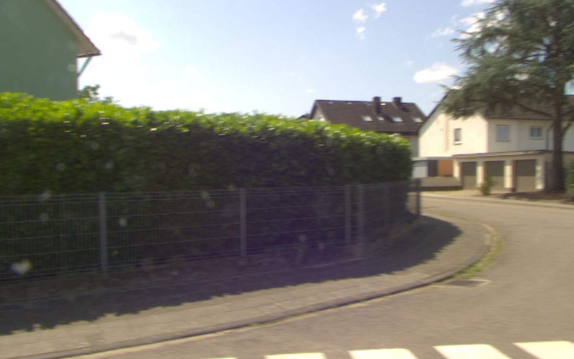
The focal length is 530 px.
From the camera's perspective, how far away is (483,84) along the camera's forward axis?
1083 inches

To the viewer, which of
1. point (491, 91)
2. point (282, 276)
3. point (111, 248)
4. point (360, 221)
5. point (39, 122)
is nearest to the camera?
point (39, 122)

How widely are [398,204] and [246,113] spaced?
5.19 metres

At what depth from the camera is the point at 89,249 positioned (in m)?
7.21

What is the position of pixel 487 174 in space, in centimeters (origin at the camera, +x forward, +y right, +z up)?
(3131, 1192, 26)

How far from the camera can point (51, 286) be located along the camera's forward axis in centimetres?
664

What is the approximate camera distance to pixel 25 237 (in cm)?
686

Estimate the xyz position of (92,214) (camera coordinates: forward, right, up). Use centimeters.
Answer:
(727, -269, -46)

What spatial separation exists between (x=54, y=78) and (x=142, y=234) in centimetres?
1419

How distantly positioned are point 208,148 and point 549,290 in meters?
5.24

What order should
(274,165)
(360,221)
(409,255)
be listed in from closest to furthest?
(274,165)
(409,255)
(360,221)

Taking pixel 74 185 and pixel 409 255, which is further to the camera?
pixel 409 255

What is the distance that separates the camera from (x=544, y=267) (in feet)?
29.2

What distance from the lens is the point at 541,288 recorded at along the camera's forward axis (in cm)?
729

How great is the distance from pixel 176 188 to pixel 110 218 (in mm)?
1099

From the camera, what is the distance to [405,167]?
550 inches

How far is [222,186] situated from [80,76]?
48.6ft

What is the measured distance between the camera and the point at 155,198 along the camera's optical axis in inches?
307

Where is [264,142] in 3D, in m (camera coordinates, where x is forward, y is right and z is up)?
(8.67, -0.37, 0.59)

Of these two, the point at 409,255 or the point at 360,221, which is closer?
the point at 409,255

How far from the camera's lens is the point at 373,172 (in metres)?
11.2

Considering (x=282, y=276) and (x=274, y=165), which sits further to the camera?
(x=274, y=165)

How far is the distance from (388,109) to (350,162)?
210 feet
